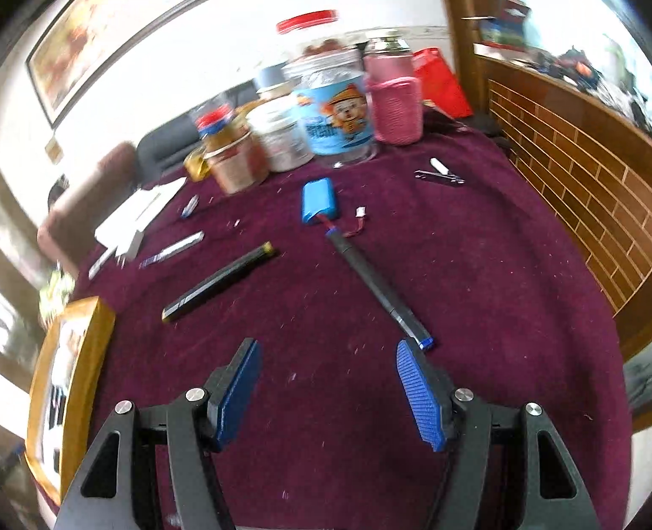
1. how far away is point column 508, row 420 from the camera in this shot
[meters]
~0.058m
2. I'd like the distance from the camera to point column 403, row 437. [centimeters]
~13.3cm
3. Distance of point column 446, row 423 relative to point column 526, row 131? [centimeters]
~105.8cm
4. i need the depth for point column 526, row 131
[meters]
~0.646m
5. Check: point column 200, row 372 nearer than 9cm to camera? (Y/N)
N
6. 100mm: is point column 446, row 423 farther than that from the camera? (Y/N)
N
